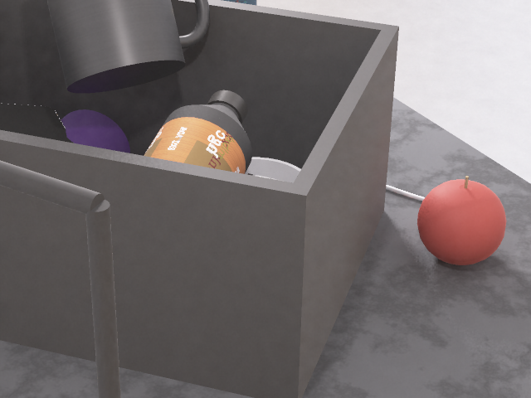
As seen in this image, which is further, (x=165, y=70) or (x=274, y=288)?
(x=165, y=70)

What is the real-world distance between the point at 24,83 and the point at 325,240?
378mm

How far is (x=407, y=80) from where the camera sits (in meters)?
3.04

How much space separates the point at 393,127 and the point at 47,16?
13.46 inches

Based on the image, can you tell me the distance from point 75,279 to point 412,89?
7.306 feet

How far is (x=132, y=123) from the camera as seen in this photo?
3.534ft

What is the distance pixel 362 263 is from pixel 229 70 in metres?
0.19

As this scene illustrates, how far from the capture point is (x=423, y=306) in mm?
946

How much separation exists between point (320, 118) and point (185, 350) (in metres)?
0.26

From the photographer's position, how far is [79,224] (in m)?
0.82

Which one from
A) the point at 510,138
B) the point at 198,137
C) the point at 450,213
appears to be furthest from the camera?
the point at 510,138

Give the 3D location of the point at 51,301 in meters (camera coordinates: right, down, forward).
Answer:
(-0.149, 0.071, 0.868)

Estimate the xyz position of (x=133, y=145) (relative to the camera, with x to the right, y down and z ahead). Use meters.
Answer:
(-0.115, -0.047, 1.089)

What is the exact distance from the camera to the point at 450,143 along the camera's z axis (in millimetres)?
1156

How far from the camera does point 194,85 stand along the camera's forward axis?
103.8cm

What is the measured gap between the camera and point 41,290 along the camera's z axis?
86.6cm

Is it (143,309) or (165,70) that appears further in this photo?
(165,70)

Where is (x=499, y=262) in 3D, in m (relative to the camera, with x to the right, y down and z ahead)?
(0.186, 0.051, 0.997)

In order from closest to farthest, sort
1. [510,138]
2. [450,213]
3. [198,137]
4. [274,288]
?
[274,288] → [198,137] → [450,213] → [510,138]

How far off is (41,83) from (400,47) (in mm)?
2200

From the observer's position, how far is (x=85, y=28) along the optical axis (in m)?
0.91

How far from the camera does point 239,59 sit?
1012 mm
